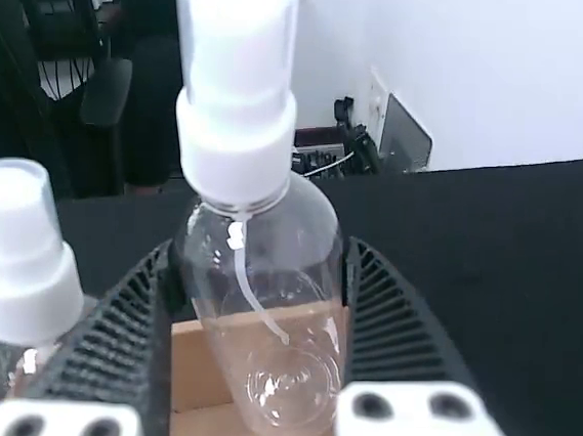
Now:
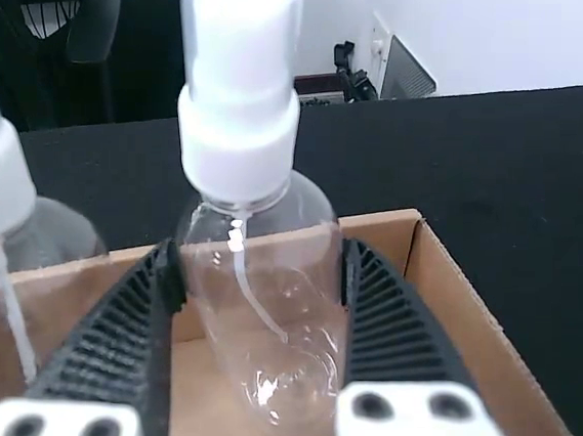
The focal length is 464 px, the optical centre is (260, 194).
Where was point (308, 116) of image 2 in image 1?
hidden
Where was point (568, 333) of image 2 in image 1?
[545, 408]
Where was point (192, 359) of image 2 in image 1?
[199, 433]
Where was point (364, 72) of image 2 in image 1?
[363, 126]
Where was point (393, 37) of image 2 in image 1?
[390, 95]
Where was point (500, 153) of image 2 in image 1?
[484, 229]
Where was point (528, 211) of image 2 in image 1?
[510, 288]
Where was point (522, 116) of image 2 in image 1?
[504, 193]
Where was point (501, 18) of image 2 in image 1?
[491, 84]
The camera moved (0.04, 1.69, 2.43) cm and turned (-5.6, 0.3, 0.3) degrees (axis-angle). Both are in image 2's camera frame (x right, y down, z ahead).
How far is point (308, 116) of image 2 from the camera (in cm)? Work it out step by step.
In image 1: hidden, so can't triangulate
Estimated depth ≈ 31.0 cm
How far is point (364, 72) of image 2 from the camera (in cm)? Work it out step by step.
In image 1: (363, 126)
Lens distortion: small
Without the rotation = (363, 126) rotated by (5.6, -0.3, -0.3) degrees = (362, 78)
Shift in y = 78 - 72 = 6 px, too small to triangulate
Estimated depth ≈ 163.3 cm
